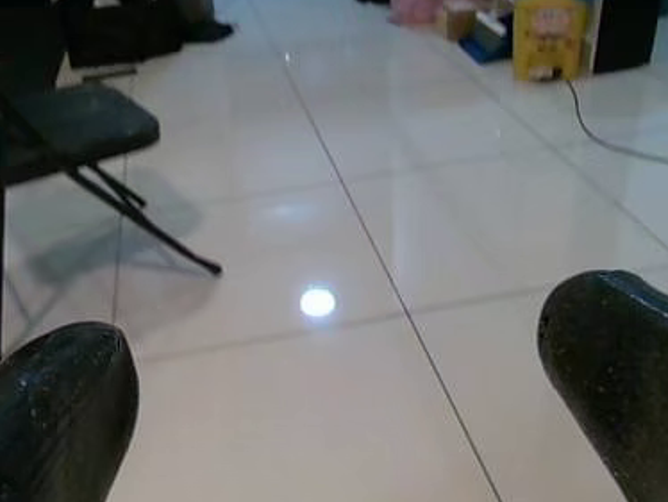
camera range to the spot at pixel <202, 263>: 51.8 inches
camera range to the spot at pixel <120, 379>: 3.7 inches
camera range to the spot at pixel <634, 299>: 3.6 inches
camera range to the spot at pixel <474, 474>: 38.2 inches
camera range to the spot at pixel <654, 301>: 3.5 inches
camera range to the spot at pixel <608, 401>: 3.6 inches
